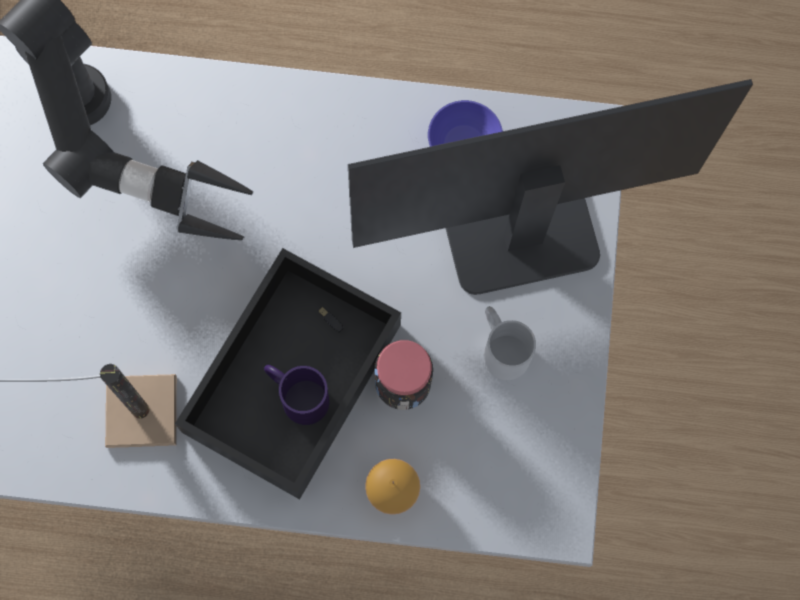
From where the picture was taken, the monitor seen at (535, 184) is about 1.90 metres away.
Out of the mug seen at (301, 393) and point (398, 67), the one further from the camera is point (398, 67).
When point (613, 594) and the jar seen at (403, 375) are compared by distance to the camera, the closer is the jar seen at (403, 375).
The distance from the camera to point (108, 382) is 1.84 metres.
